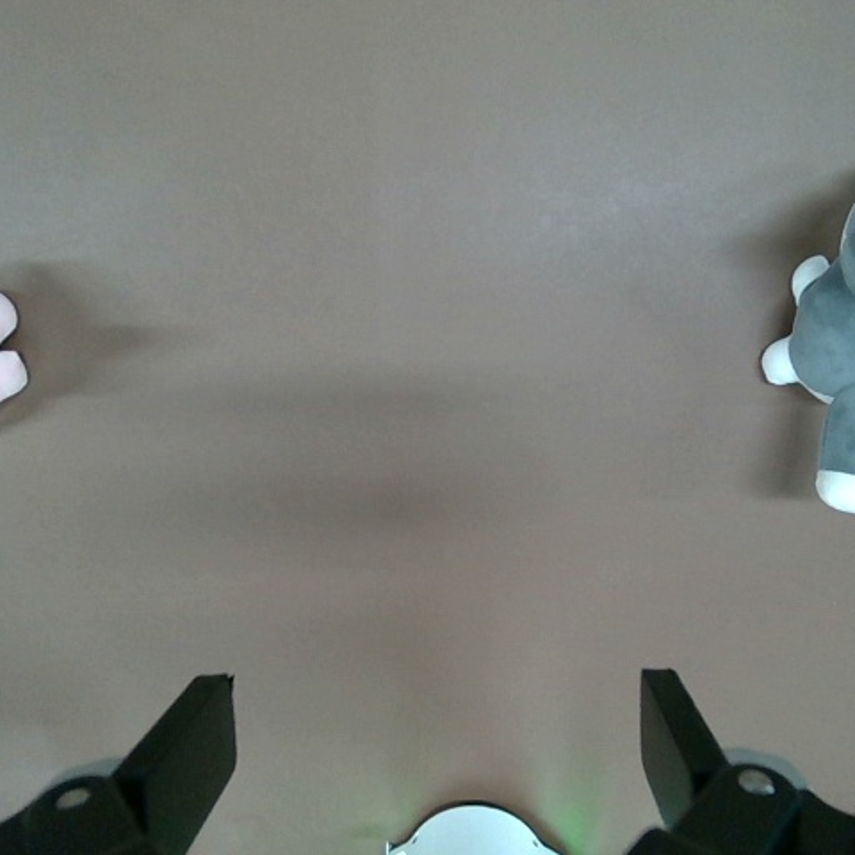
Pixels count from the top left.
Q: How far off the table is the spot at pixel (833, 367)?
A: Approximately 7.6 centimeters.
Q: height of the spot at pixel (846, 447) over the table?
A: Approximately 10.5 centimeters.
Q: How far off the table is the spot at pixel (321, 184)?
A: Approximately 0.0 centimeters.
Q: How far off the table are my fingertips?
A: Approximately 46.9 centimeters.
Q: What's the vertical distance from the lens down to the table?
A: Approximately 61.5 centimeters.
